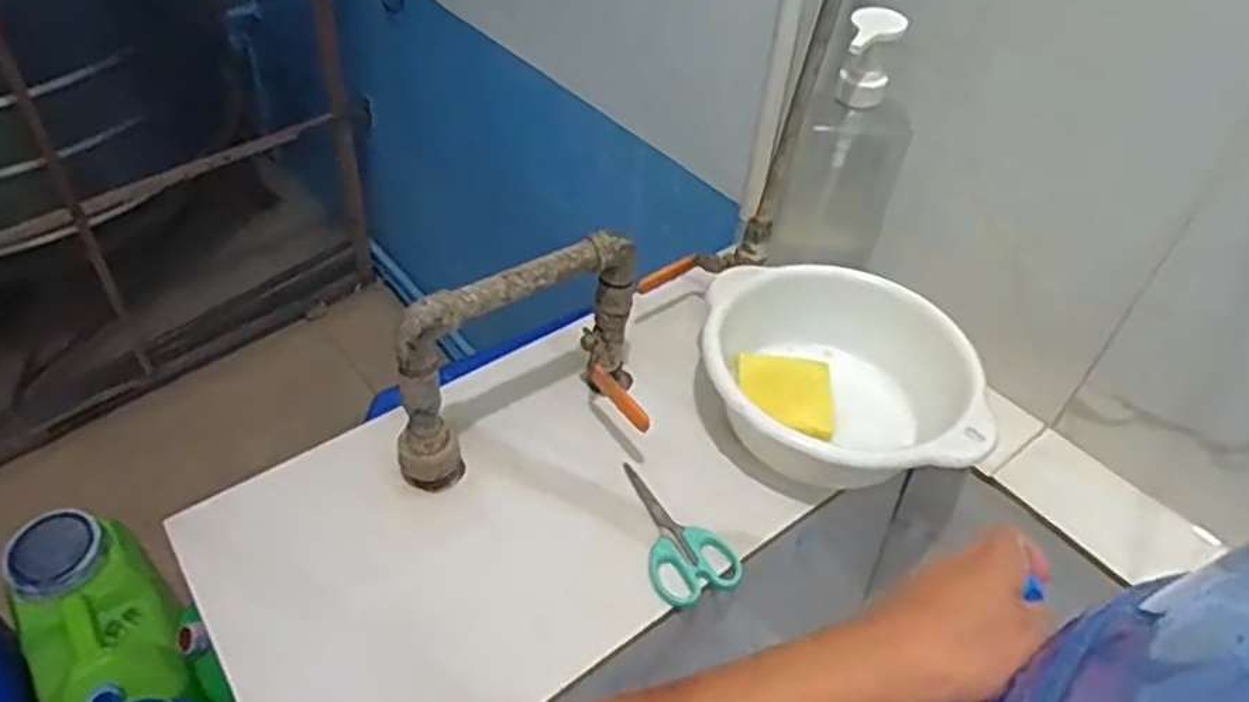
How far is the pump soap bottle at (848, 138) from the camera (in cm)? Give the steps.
Edges: (897, 11), (811, 262)
Real span parallel to the image plane ≈ 21.3 cm
Span in pixels = sqrt((897 - 811)^2 + (262 - 11)^2) = 265 px
Focal length ≈ 830 px
Depth = focal length * real span / span in pixels = 830 * 21.3 / 265 = 66.7 cm
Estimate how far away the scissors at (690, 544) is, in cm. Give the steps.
Edges: (625, 472), (742, 568)
Real span parallel to the image plane ≈ 11.1 cm
Span in pixels = sqrt((742 - 625)^2 + (568 - 472)^2) = 151 px
Depth = focal length * real span / span in pixels = 830 * 11.1 / 151 = 61.0 cm
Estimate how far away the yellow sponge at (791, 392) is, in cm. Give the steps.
Edges: (738, 386), (831, 386)
Real span parallel to the image plane ≈ 7.5 cm
Span in pixels = 831 - 738 = 93 px
Depth = focal length * real span / span in pixels = 830 * 7.5 / 93 = 66.9 cm
